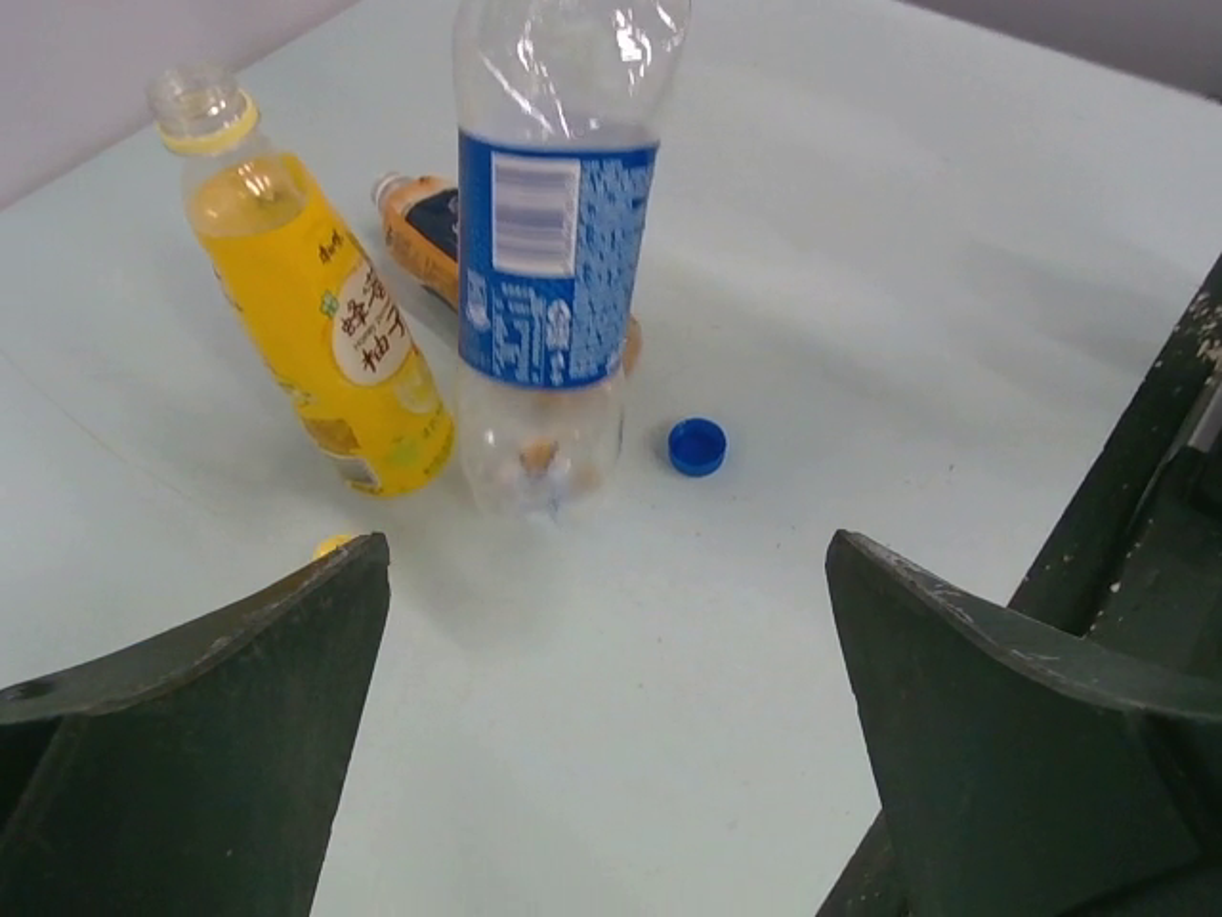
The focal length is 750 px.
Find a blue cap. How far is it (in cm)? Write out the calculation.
Pixel: (697, 440)
Edges: (669, 447), (724, 447)
Size in the image = 724 - 669 = 55 px
True size ≈ 2.9 cm
Depth = focal length * true size / size in the image = 750 * 2.9 / 55 = 39.5 cm
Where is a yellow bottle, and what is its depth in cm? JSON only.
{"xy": [325, 323], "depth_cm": 29.6}
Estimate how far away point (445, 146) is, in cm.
55.3
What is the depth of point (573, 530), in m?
0.381
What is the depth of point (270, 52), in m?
0.639
